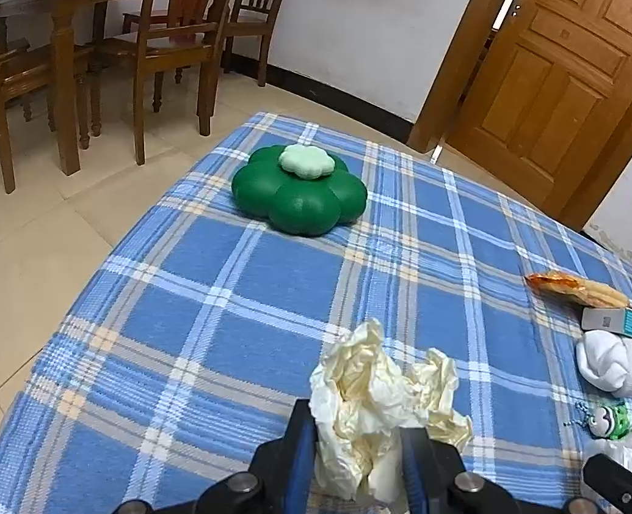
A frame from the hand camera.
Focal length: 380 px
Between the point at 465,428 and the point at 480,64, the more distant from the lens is the point at 480,64.
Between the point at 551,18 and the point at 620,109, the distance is 58 cm.
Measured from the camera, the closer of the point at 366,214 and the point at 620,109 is the point at 366,214.
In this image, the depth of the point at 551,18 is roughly 135 cm.
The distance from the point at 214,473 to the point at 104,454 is 5 cm.
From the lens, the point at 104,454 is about 12 cm away.
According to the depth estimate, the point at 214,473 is 13 cm from the camera.
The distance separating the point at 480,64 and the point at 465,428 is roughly 215 cm.
